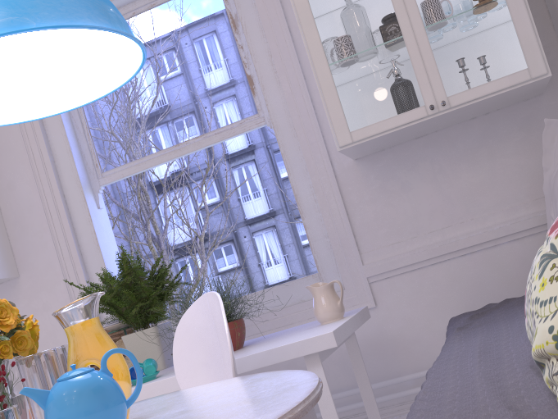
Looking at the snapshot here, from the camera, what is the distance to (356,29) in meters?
2.85

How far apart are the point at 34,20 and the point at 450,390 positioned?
1130 mm

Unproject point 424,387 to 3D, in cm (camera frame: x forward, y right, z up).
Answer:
(166, 34, -41)

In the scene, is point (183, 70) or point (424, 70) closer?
point (424, 70)

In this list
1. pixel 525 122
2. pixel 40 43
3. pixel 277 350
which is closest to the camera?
pixel 40 43

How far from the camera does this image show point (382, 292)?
319 cm

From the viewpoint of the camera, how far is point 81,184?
143 inches

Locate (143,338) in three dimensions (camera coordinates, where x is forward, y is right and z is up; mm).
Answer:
(2845, -535, -509)

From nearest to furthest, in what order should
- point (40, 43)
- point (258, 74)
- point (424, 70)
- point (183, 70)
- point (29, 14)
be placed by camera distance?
point (29, 14) < point (40, 43) < point (424, 70) < point (258, 74) < point (183, 70)

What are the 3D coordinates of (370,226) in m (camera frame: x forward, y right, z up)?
(3.21, 0.40, -0.08)

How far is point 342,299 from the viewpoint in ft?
8.58

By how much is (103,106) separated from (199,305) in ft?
6.33

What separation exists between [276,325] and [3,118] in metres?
1.75

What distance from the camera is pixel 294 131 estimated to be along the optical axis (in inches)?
132

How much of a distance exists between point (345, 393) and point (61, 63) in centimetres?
192

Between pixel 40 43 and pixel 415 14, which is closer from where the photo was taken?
pixel 40 43

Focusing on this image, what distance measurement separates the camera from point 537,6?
10.0 feet

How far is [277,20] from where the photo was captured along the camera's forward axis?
10.9 feet

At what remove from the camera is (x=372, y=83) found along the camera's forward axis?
283 centimetres

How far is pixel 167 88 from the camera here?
364 centimetres

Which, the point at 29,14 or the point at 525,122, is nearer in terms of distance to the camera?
the point at 29,14

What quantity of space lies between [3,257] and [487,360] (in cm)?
266

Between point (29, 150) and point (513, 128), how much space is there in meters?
2.31
